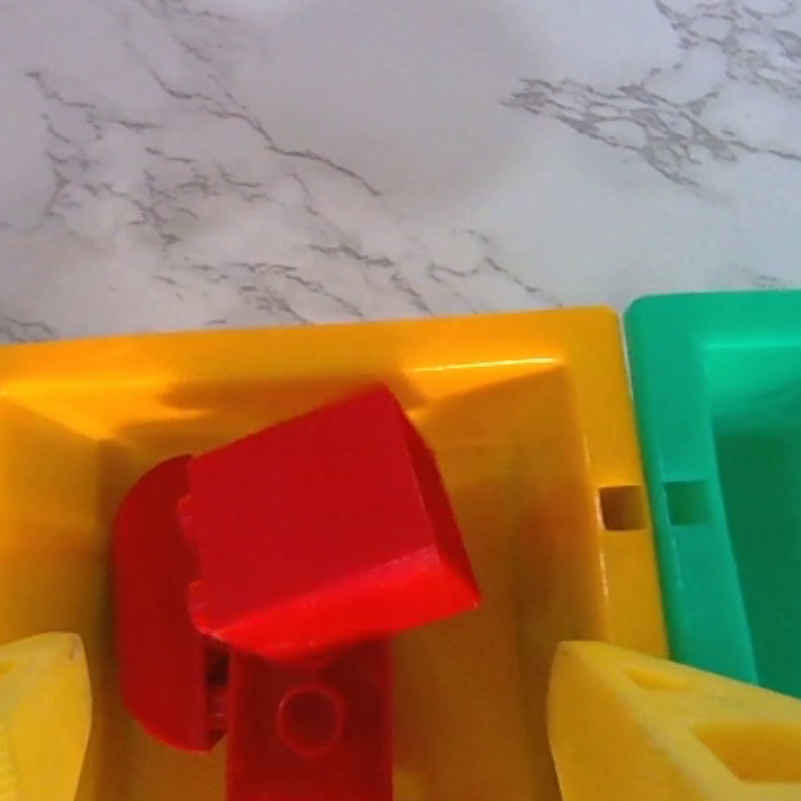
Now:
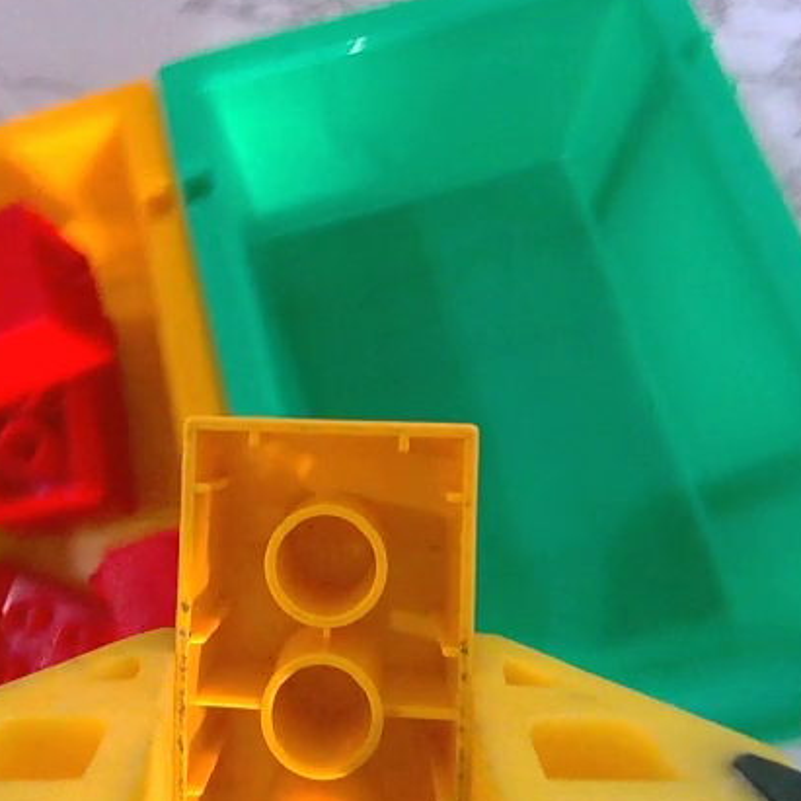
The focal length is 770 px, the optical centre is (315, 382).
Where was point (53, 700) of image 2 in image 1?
on the gripper
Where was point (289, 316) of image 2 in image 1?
hidden
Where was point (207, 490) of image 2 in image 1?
moved
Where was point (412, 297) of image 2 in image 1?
[765, 558]
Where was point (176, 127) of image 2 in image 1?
[655, 396]
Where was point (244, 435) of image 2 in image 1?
moved
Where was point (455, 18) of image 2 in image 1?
out of view
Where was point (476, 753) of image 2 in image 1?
on the gripper
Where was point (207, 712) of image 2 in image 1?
moved
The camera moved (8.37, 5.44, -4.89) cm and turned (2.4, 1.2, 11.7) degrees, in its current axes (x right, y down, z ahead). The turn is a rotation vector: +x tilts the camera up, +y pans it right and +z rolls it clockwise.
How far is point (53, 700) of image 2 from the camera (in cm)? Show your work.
Match in image 1: it moves with the camera, so can't triangulate
Depth by eye: about 7.3 cm
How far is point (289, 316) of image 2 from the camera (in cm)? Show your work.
Match in image 1: hidden, so can't triangulate
Depth by eye: about 23.9 cm
